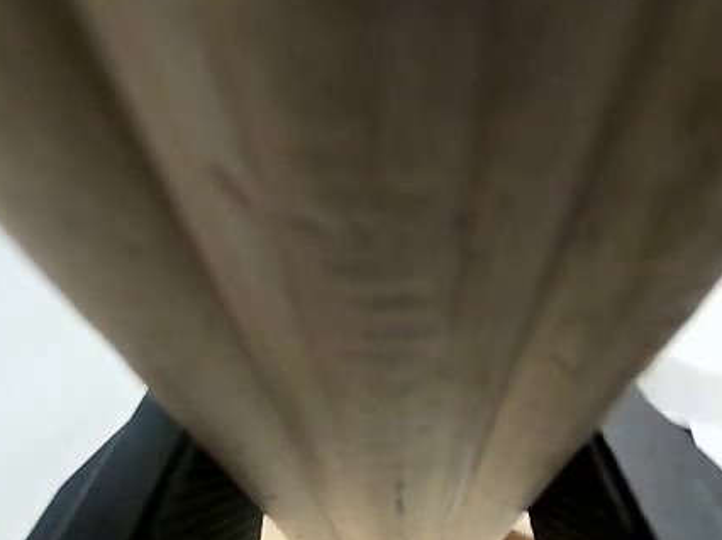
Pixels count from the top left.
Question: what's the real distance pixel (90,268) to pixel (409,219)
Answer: 2.8cm

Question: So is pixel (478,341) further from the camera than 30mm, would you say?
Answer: yes

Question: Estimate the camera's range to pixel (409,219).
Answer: 4.0cm

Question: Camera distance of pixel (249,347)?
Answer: 5.1cm

